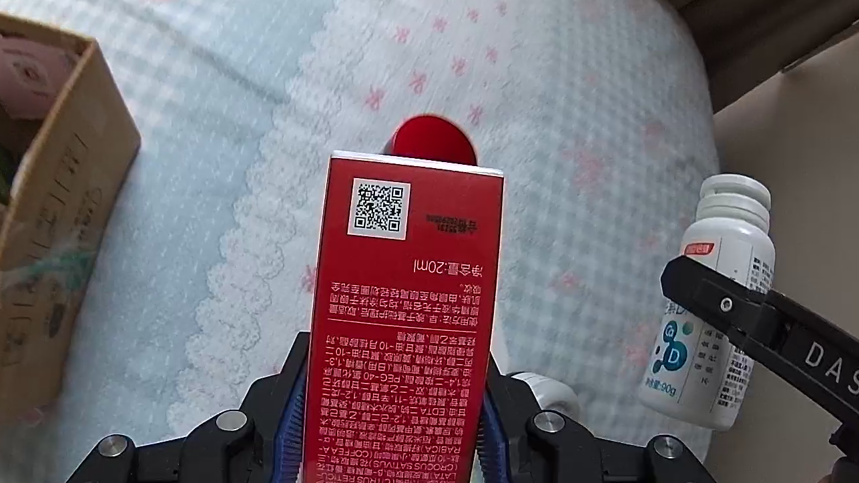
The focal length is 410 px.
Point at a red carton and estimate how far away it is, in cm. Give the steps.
Position in the image: (408, 264)
Opposite edges: (310, 351), (486, 366)
Size in pixels = sqrt((486 - 310)^2 + (366 - 351)^2) = 177 px
True size: about 3.9 cm
Depth = focal length * true size / size in pixels = 410 * 3.9 / 177 = 9.0 cm
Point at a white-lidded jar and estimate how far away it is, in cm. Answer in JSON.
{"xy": [697, 379], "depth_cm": 12.9}
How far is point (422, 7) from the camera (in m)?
0.29
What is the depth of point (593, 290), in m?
0.29
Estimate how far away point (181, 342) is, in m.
0.21
